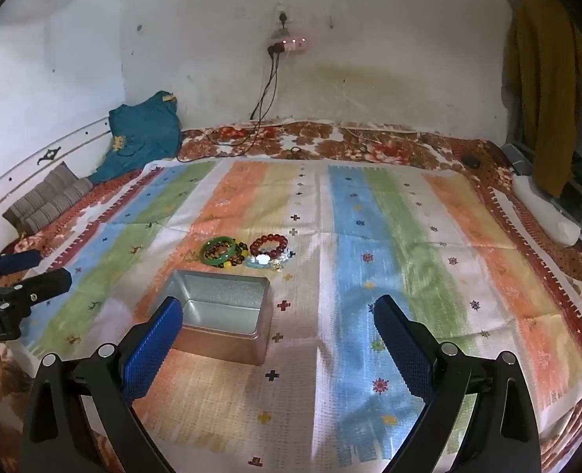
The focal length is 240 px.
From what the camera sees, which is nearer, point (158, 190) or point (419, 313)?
point (419, 313)

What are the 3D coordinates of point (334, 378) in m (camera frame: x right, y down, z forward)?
(0.051, 0.164, 0.243)

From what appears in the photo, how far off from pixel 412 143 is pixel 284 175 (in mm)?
583

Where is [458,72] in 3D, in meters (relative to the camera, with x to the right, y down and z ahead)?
(0.783, -0.746, 0.715)

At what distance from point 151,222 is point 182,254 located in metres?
0.16

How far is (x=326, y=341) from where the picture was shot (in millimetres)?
277

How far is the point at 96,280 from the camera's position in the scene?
354 mm

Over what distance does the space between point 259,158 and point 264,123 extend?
0.32 m

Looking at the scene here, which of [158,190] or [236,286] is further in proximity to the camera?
[158,190]

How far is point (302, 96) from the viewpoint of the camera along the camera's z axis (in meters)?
0.95

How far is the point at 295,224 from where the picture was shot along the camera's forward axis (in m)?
0.50

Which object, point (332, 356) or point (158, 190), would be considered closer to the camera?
point (332, 356)

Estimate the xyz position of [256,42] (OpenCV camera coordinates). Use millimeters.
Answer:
(-142, -860, 812)

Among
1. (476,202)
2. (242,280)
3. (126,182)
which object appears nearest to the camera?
(242,280)

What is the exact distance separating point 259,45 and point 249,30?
9.6 cm

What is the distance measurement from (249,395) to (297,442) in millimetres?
79

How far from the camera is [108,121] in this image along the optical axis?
35.79 inches

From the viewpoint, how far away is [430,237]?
0.47m

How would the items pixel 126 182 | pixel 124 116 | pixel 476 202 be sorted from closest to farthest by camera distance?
pixel 476 202
pixel 126 182
pixel 124 116

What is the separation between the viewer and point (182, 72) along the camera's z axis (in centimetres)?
92.3

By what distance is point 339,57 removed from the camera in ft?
2.67

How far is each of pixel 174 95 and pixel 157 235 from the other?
3.145 feet

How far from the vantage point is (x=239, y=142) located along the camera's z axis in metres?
0.95
